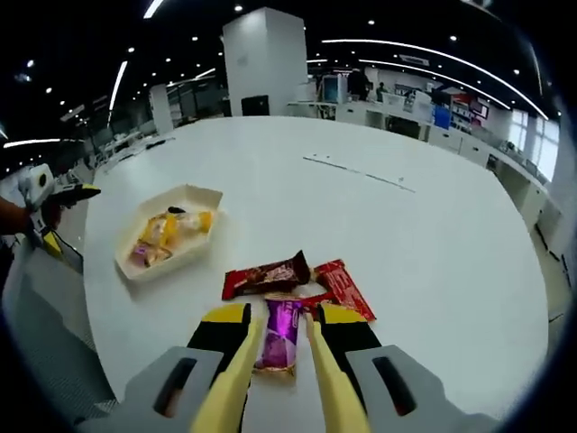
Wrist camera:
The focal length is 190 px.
pixel (370, 188) range from camera ... 13.5 inches
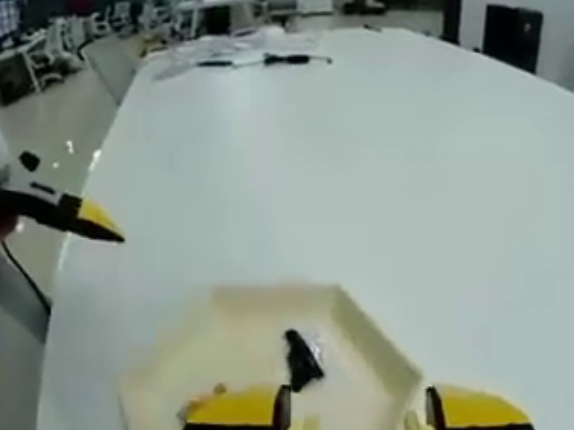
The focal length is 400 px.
pixel (486, 261) range from camera ... 15.0 inches
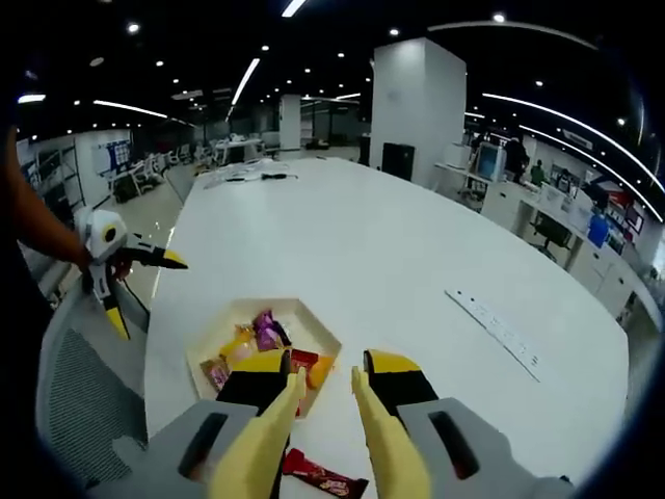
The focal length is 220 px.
pixel (473, 155) range from camera ... 78.1 inches
